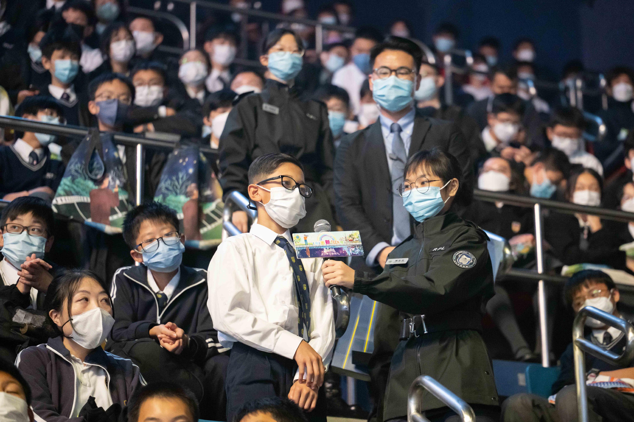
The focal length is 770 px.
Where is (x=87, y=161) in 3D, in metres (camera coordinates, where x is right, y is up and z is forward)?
(-1.55, 0.33, 5.17)

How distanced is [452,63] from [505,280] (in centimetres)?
555

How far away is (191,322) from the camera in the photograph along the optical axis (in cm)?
430

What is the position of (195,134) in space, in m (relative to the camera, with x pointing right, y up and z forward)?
(-1.00, 0.63, 6.32)

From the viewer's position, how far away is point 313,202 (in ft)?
16.2

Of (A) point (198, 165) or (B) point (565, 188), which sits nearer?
(A) point (198, 165)

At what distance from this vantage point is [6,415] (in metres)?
2.71

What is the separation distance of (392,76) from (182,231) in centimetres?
175

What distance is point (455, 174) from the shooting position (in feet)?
12.7

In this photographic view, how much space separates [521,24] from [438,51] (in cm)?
294

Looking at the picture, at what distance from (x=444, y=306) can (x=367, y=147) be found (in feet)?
5.28

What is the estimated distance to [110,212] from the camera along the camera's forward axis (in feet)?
16.8

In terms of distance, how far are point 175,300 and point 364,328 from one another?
1.10 meters

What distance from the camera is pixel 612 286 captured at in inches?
197

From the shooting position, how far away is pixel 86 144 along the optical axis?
206 inches

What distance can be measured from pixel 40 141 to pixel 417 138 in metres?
2.78

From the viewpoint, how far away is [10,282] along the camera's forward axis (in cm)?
428

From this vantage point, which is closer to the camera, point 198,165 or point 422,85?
point 198,165

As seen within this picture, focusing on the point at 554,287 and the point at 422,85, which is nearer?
the point at 554,287

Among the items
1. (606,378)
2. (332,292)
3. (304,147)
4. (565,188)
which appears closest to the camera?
(332,292)

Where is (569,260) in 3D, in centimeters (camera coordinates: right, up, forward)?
(203, -40, 616)

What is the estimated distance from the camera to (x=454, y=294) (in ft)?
11.1

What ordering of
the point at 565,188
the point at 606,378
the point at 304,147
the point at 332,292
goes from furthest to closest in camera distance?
the point at 565,188, the point at 304,147, the point at 606,378, the point at 332,292
